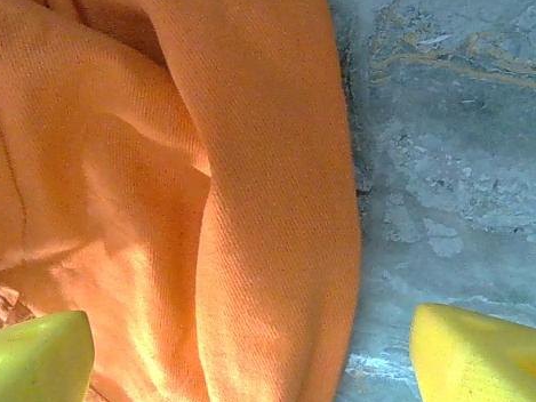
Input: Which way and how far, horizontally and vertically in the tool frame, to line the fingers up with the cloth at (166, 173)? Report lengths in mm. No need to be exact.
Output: 37mm to the left, 20mm down
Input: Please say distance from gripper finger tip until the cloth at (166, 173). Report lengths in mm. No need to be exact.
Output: approximately 120mm
